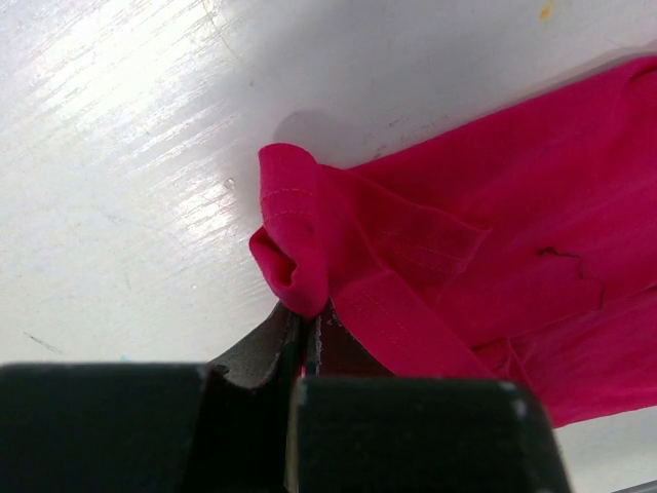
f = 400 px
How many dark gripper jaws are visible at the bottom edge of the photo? There are two dark gripper jaws.
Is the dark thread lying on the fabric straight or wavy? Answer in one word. Wavy
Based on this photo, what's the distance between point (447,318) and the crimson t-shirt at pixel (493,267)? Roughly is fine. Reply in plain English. As the crow flies, point (447,318) to the crimson t-shirt at pixel (493,267) is 0.03m.
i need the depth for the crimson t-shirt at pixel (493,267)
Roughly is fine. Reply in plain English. Relative to the camera, the crimson t-shirt at pixel (493,267) sits at a depth of 0.16m.
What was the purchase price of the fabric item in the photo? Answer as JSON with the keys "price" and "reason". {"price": null, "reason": "The photo does not show what the item cost, so I can't tell."}
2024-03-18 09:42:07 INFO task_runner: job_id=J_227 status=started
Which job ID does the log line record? The log line records the job ID J_227.
